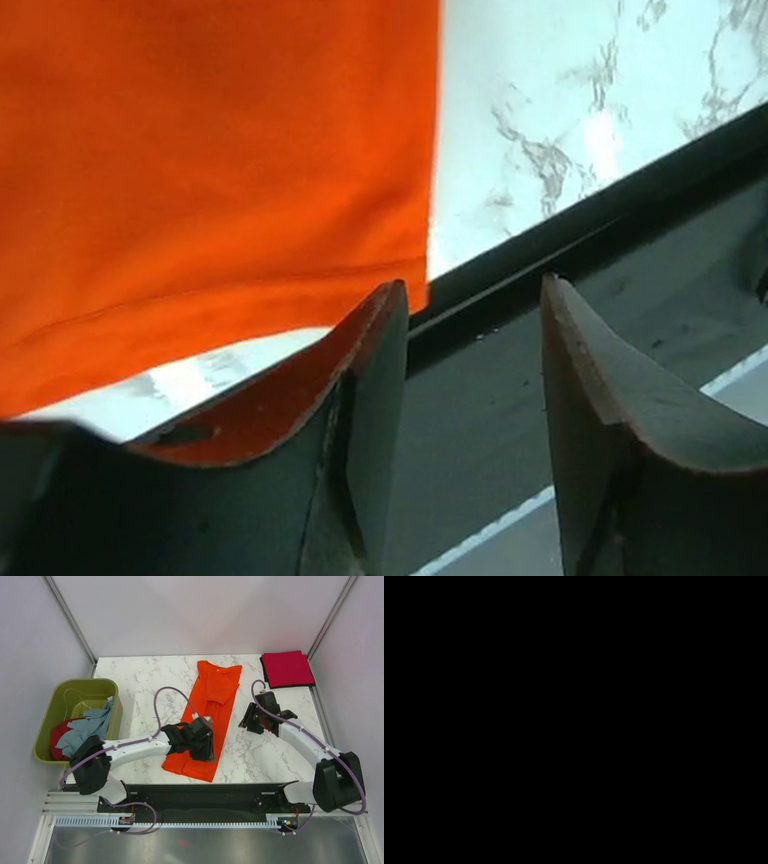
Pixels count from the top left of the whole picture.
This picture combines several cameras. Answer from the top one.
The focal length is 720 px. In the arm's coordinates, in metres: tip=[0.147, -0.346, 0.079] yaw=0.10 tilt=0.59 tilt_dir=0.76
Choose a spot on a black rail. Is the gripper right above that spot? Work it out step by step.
Black rail: pixel (687, 152)
Going straight down, the gripper lands at: (349, 155)
Error right in the image ≈ 0.141 m
Error up in the image ≈ -0.036 m
Image right, in the arm's axes = (cos(yaw), sin(yaw)) = (cos(0.10), sin(0.10)) = (0.995, 0.100)
Image up, in the arm's axes = (-sin(yaw), cos(yaw)) = (-0.100, 0.995)
Move = error right * image right + error up * image up = 0.141 * (0.995, 0.100) + (-0.036) * (-0.100, 0.995) = (0.144, -0.022) m
Target = tip + move = (0.147, -0.346) + (0.144, -0.022) = (0.291, -0.368) m
Length of the move = sqrt(0.144^2 + (-0.022)^2) = 0.146 m
Lined up (within 0.02 m)? 0.146 >= 0.02, so no
